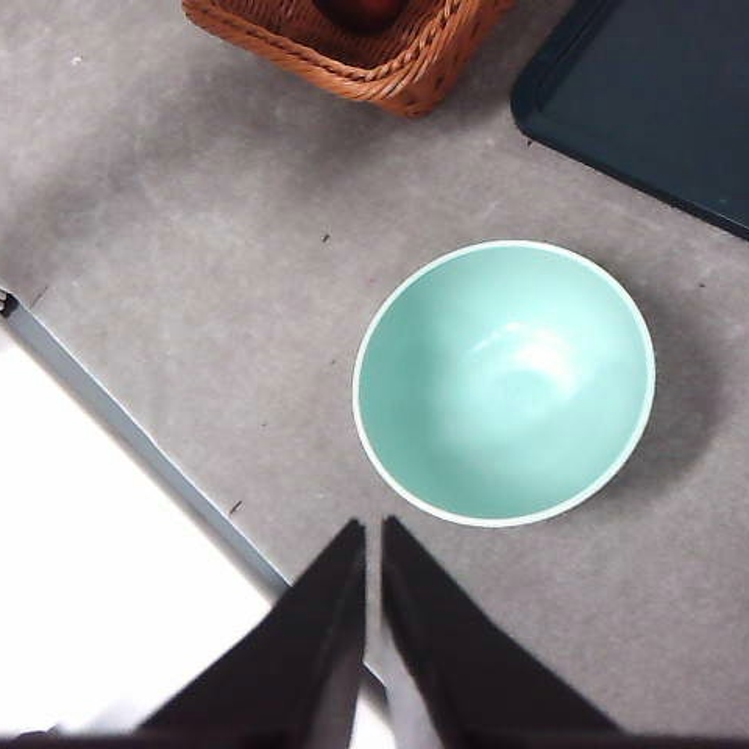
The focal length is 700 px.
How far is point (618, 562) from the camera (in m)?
0.293
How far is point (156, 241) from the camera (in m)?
0.452
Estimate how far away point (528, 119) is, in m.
0.371
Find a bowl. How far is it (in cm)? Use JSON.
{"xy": [506, 383], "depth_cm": 33.3}
